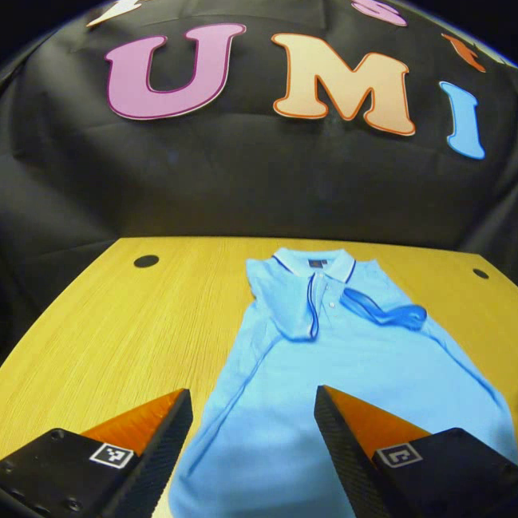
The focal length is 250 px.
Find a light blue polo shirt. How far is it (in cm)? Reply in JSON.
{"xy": [335, 332], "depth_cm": 31.8}
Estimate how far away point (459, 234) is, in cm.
56.6
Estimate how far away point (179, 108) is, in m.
0.381
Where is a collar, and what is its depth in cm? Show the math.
Location: (296, 260)
Edge pixels: (273, 256), (353, 267)
Apparent size = √((353 - 273)² + (267 - 256)²) = 81 px
Actual size ≈ 16.7 cm
Distance = focal length · actual size / apparent size = 250 · 16.7 / 81 = 51.5 cm
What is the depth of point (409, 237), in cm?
58.6
